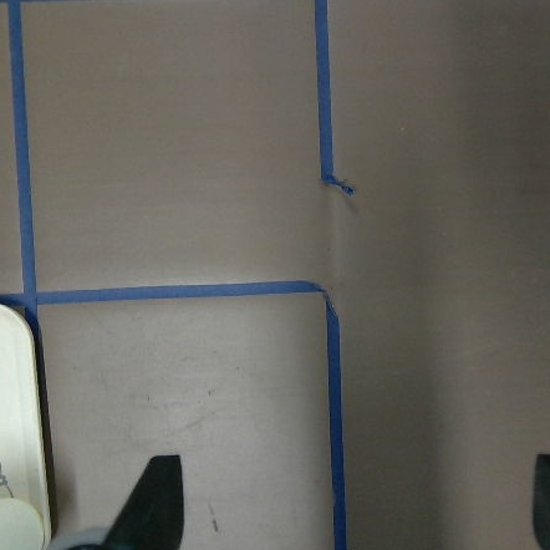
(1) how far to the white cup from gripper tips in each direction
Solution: 24.1 cm left; 16.5 cm down; 23.7 cm forward.
